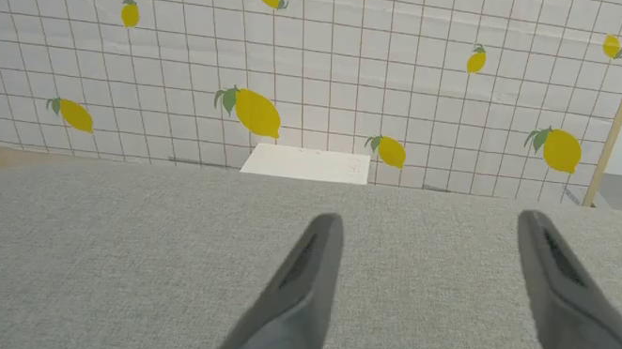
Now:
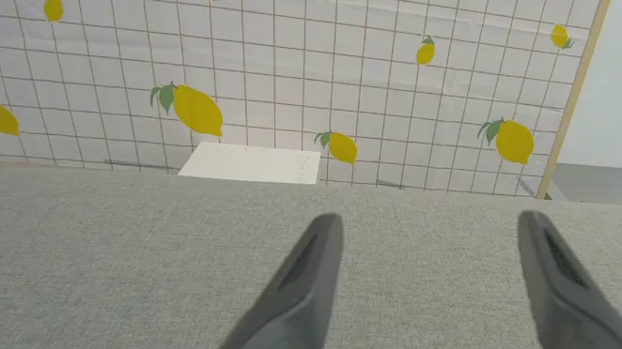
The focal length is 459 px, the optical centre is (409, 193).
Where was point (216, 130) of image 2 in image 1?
[273, 132]
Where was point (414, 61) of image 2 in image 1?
[465, 69]
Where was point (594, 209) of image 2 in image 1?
out of view
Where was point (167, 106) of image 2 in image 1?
[229, 108]
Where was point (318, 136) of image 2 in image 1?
[368, 140]
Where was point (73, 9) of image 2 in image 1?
[148, 16]
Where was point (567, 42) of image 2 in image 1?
[619, 52]
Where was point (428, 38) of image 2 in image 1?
[480, 47]
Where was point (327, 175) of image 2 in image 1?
[376, 178]
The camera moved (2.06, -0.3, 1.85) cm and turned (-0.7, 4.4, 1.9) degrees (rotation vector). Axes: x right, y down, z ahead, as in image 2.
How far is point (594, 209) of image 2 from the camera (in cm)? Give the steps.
Match in image 1: out of view, so can't triangulate
Depth ~ 41.2 cm
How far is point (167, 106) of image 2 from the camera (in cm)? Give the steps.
Match in image 1: (229, 108)
Lens distortion: small
Without the rotation = (229, 108) rotated by (0.7, -4.4, -1.9) degrees = (184, 106)
Shift in x = 184 - 167 = 17 px
Pixels from centre = 184 - 409 = -225 px
Depth = (focal length * move right - pixels from centre * move ahead) / shift = (459 * 2.06 - (-225) * 1.85) / 17 = (945.54 - (-416.25)) / 17 = 1361.79 / 17 = 80.1 cm
